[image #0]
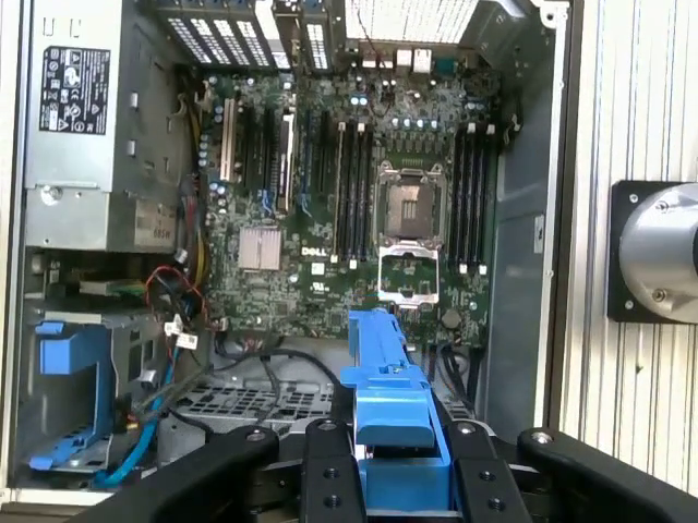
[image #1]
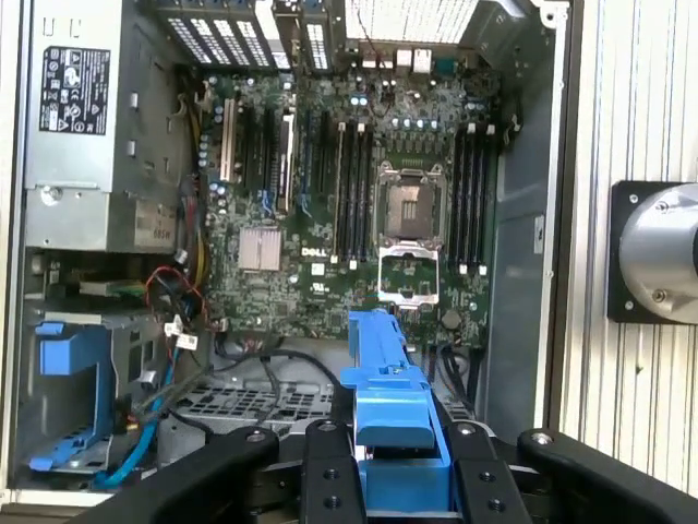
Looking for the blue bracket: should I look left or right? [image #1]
left
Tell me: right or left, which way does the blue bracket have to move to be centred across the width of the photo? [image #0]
right
